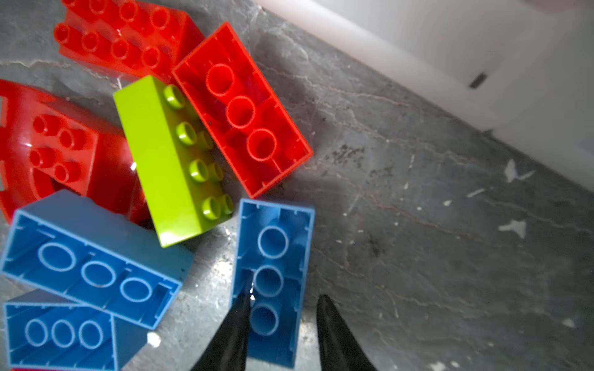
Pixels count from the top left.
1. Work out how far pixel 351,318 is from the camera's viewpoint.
10.7 cm
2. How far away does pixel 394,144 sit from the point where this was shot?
10.2 cm
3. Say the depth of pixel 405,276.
10.3 cm
